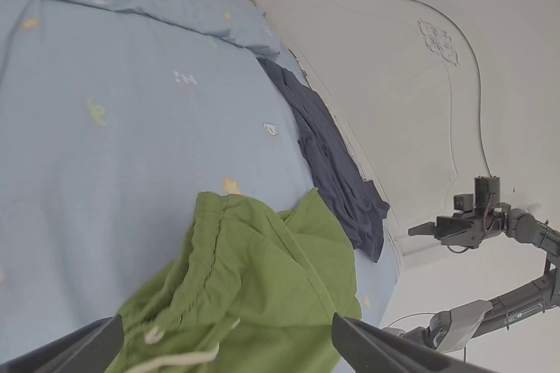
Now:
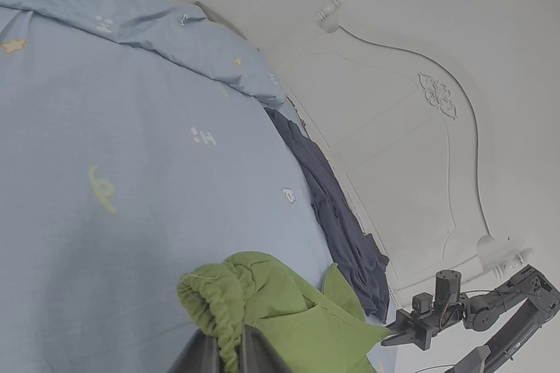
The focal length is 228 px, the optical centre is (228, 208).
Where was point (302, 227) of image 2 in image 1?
[281, 157]
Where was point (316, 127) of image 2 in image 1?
[318, 77]
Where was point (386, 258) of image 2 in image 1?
[386, 205]
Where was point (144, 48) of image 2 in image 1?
[137, 13]
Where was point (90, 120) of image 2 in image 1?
[91, 68]
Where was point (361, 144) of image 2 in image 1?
[362, 92]
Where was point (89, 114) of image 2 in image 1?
[90, 65]
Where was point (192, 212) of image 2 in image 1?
[167, 129]
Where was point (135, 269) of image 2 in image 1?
[118, 160]
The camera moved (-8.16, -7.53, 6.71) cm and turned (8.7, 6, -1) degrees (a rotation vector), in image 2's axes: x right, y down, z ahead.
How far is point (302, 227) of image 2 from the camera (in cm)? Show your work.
In image 1: (281, 157)
Lens distortion: small
With the camera's turn undone = (281, 157) rotated by (-8.7, -6, 1) degrees = (256, 194)
Parallax in x = 256 - 302 = -46 px
Pixels from centre = 256 - 228 = 28 px
Depth = (focal length * move right - pixels from centre * move ahead) / parallax = (228 * (-8.16) - 28 * 6.71) / (-46) = (-1860.48 - 187.88) / (-46) = -2048.36 / (-46) = 44.5 cm
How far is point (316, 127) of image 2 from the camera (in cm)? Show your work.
In image 1: (318, 77)
Lens distortion: too large to triangulate
Estimated depth: about 99.4 cm
